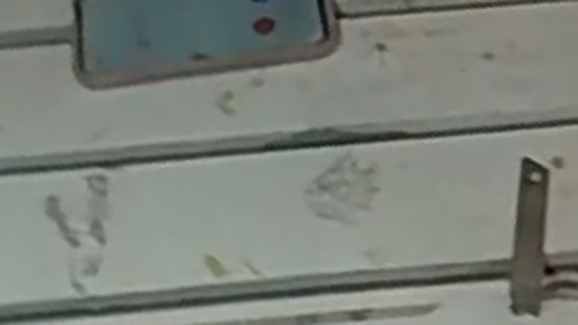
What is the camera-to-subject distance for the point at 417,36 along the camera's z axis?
836 mm

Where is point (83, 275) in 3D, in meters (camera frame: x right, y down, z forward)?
(-0.114, 0.063, 0.743)

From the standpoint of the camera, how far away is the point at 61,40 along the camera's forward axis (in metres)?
0.85

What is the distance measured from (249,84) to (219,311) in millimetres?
160

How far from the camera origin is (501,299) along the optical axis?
71.7 cm

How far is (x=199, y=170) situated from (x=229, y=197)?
0.096 feet

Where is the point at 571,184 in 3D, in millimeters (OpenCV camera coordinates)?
(162, 13, 756)

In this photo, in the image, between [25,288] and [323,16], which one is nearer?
[25,288]

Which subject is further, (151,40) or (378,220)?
(151,40)

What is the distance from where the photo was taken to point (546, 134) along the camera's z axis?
78.0 centimetres

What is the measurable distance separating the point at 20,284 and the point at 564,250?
0.988ft

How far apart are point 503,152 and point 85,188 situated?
0.803 ft

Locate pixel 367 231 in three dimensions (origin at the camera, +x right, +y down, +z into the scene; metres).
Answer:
(0.044, 0.038, 0.744)

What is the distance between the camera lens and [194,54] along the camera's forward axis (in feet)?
2.73

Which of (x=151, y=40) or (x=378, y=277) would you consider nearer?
(x=378, y=277)

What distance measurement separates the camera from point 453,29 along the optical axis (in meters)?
0.84

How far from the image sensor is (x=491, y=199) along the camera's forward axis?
757 mm

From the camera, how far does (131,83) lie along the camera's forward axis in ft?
2.71

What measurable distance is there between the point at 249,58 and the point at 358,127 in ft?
0.28

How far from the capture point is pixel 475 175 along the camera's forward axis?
76.8 cm

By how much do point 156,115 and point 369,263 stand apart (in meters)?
0.17
